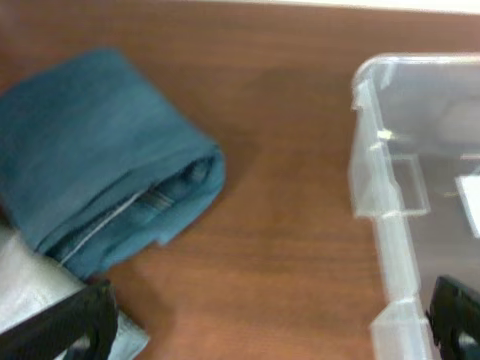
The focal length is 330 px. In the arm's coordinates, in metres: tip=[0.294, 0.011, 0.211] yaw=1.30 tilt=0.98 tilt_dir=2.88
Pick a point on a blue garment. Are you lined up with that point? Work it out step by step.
Blue garment: at (106, 169)
Spot straight below the gripper: (278, 342)
Error right in the image: about -0.160 m
Error up in the image: about 0.139 m
Image right, in the arm's axes = (cos(yaw), sin(yaw)) = (cos(1.30), sin(1.30)) = (0.267, 0.964)
Image up, in the arm's axes = (-sin(yaw), cos(yaw)) = (-0.964, 0.267)
Move = error right * image right + error up * image up = -0.160 * (0.267, 0.964) + 0.139 * (-0.964, 0.267) = (-0.177, -0.117) m
New position = tip + move = (0.294, 0.011) + (-0.177, -0.117) = (0.117, -0.106) m
Length of the move = sqrt((-0.177)^2 + (-0.117)^2) = 0.212 m
Lined up (within 0.02 m)? 0.212 >= 0.02, so no
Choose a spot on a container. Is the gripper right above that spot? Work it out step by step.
Container: at (472, 165)
Spot straight below the gripper: (278, 342)
Error right in the image: about 0.219 m
Error up in the image: about 0.180 m
Image right, in the arm's axes = (cos(yaw), sin(yaw)) = (cos(1.30), sin(1.30)) = (0.267, 0.964)
Image up, in the arm's axes = (-sin(yaw), cos(yaw)) = (-0.964, 0.267)
Move = error right * image right + error up * image up = 0.219 * (0.267, 0.964) + 0.180 * (-0.964, 0.267) = (-0.115, 0.259) m
New position = tip + move = (0.294, 0.011) + (-0.115, 0.259) = (0.179, 0.270) m
Length of the move = sqrt((-0.115)^2 + 0.259^2) = 0.283 m
Lined up (within 0.02 m)? 0.283 >= 0.02, so no
